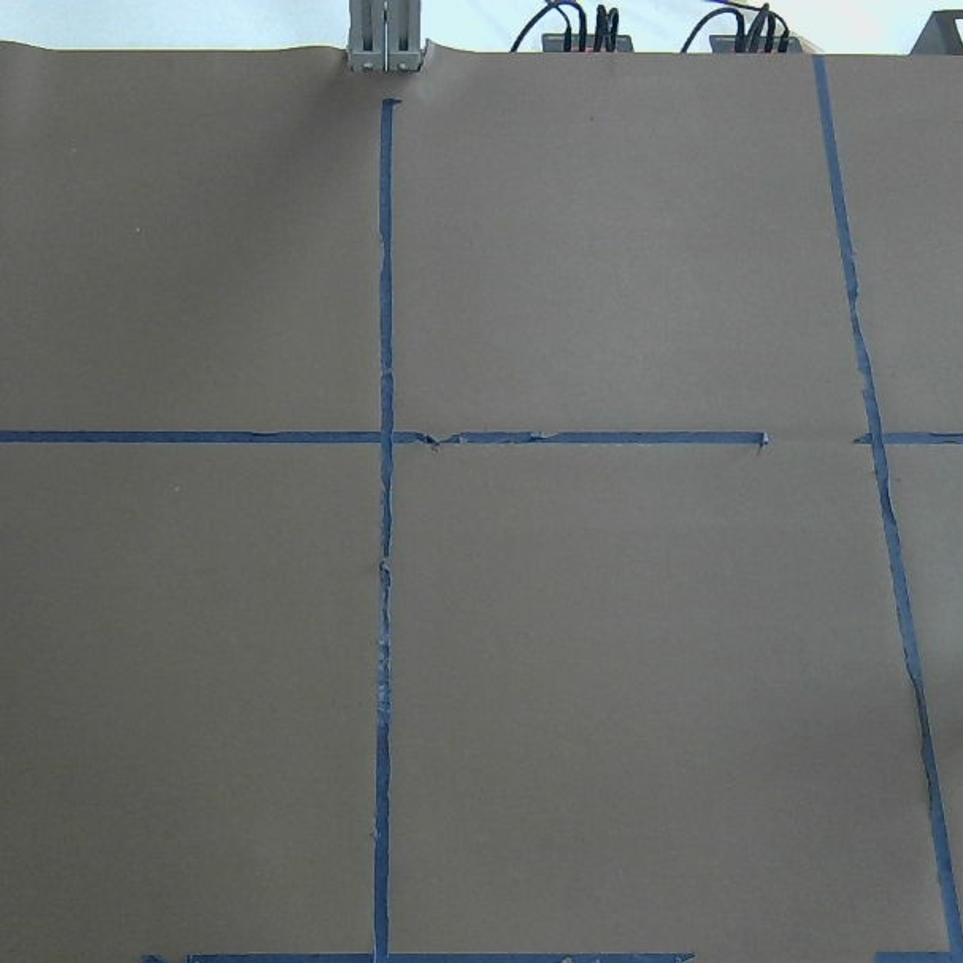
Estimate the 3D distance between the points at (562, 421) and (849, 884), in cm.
40.7
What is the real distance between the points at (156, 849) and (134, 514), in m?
0.260
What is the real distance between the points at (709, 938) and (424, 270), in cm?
58.0
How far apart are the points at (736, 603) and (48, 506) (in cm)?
54.1
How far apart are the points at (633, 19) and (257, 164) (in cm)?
48.1
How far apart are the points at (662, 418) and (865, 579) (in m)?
0.202
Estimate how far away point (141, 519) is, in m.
0.872
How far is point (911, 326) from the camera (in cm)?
93.8
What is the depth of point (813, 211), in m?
0.981
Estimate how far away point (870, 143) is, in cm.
100.8
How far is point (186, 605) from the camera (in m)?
0.849
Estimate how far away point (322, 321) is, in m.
0.936
